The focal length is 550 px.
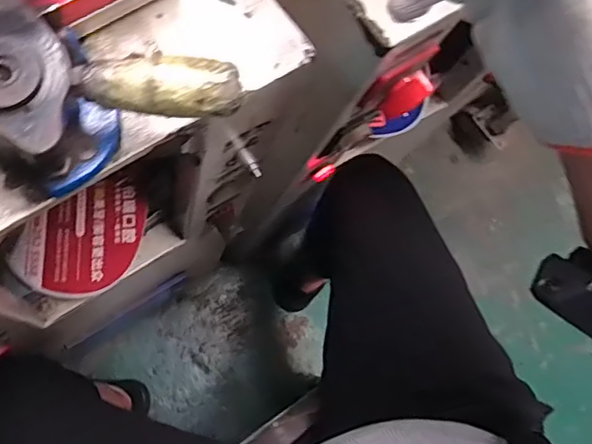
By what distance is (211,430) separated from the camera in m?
1.16

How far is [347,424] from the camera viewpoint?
0.67 m

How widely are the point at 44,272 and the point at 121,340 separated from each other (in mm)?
624

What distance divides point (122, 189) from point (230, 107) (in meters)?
0.42

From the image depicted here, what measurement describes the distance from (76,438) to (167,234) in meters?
0.27

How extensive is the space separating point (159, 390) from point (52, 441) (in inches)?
24.05

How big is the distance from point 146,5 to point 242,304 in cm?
94.7

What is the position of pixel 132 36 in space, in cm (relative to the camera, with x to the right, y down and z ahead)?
(-11.6, -13.2, 36.5)

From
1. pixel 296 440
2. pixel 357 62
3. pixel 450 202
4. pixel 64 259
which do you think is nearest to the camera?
pixel 357 62

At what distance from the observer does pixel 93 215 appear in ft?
2.18

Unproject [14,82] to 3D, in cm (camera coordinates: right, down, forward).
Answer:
(-15.1, -7.5, 26.7)

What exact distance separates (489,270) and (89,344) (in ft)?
3.14

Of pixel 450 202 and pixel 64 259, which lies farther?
pixel 450 202

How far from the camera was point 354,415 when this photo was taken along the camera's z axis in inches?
26.42

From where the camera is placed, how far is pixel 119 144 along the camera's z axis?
343mm

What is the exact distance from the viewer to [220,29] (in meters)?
0.38

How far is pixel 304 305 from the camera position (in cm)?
126.3

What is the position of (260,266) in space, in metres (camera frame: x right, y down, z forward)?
(-0.092, 0.101, 1.271)

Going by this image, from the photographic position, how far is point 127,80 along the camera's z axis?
280 millimetres

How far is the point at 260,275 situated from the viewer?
126.8 centimetres

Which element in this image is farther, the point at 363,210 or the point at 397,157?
the point at 397,157

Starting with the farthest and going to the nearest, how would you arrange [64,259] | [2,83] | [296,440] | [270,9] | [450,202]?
[450,202] → [296,440] → [64,259] → [270,9] → [2,83]

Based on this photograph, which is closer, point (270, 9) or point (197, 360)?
point (270, 9)
